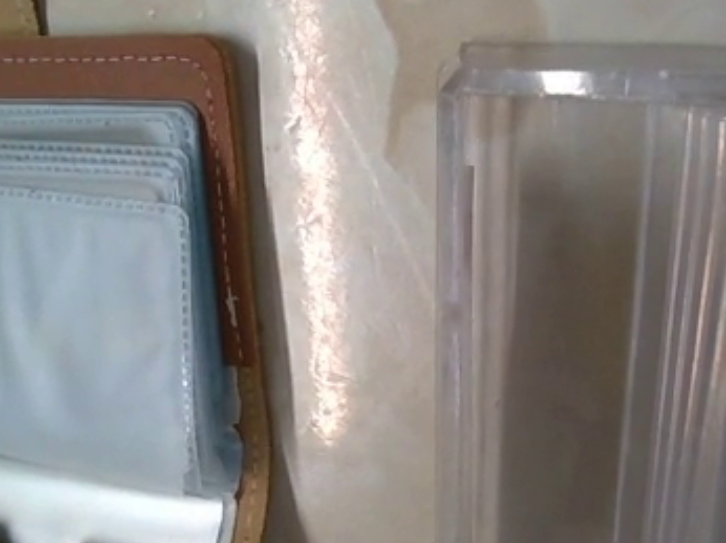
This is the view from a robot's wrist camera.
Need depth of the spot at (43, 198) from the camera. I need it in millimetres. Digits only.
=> 153
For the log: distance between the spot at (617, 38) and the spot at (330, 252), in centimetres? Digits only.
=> 5.9
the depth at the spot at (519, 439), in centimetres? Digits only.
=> 13.6
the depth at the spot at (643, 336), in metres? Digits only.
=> 0.122
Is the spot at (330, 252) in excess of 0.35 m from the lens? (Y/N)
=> N
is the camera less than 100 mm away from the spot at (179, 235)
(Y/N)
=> N
